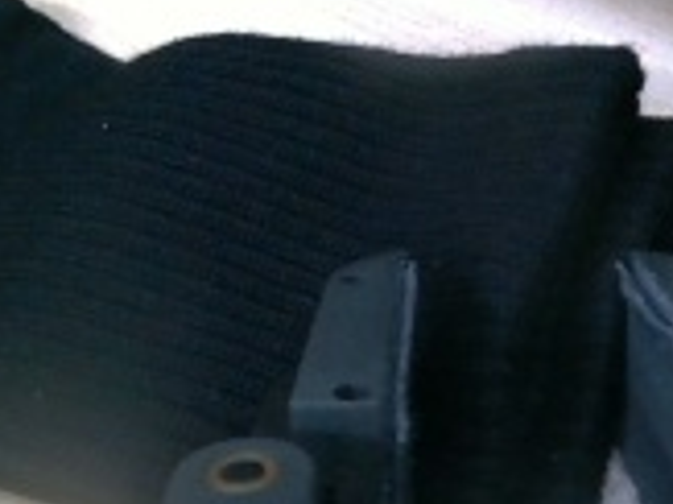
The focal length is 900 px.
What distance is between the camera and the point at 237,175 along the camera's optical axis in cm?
12.5

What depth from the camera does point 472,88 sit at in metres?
0.12

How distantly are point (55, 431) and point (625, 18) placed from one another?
0.328ft

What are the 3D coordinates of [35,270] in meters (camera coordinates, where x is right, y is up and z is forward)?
(-0.043, -0.003, 0.135)

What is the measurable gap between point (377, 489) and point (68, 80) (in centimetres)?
13.1

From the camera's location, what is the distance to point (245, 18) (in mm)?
168

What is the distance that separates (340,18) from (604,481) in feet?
0.33

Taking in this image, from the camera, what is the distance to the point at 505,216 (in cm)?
10.0

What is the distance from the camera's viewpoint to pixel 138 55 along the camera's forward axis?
17.6 centimetres

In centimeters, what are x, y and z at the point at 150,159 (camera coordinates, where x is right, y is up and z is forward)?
(-2.6, 1.3, 13.5)

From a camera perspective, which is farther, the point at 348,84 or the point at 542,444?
the point at 348,84

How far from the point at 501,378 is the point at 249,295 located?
0.124 feet

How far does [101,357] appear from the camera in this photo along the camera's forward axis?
118mm

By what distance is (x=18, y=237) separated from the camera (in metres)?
0.14

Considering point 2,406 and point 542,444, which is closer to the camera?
point 542,444

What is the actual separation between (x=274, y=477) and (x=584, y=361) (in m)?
0.04

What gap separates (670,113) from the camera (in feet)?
0.40

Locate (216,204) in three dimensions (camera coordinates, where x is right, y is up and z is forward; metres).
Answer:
(-0.015, 0.006, 0.123)

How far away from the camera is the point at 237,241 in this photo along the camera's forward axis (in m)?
0.12

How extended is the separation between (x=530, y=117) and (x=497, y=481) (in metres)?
0.05
